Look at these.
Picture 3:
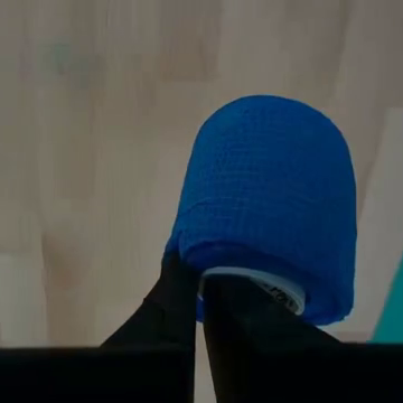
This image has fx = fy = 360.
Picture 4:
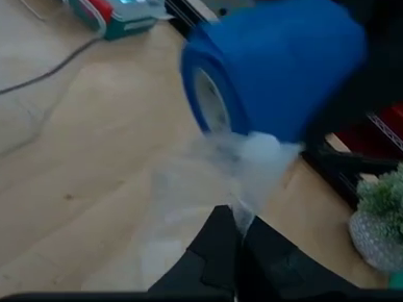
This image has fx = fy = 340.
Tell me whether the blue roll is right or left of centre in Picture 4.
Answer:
Right.
